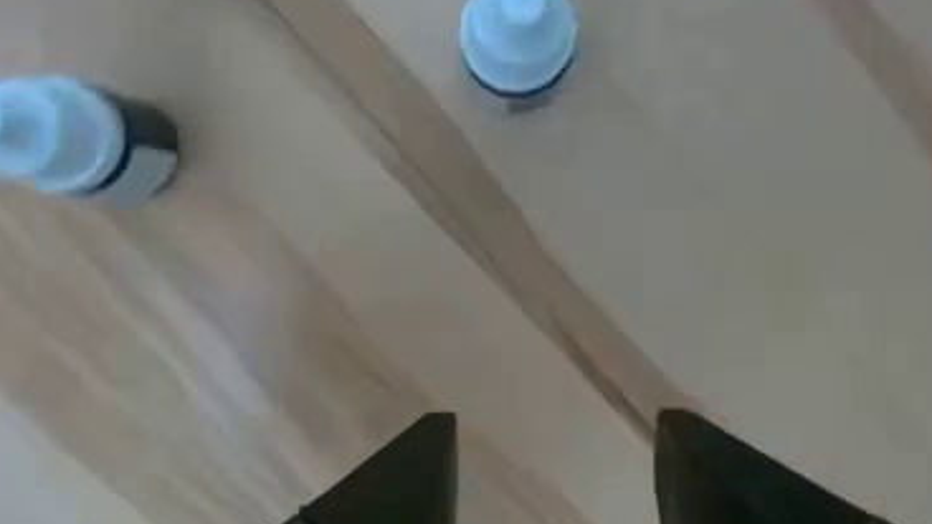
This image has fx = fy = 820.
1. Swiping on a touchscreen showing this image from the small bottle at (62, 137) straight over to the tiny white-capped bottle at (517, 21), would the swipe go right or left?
right
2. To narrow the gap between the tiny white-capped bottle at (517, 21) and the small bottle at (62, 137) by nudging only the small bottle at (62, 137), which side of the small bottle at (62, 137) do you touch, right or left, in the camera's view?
left
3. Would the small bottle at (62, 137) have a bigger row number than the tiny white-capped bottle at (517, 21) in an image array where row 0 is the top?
yes
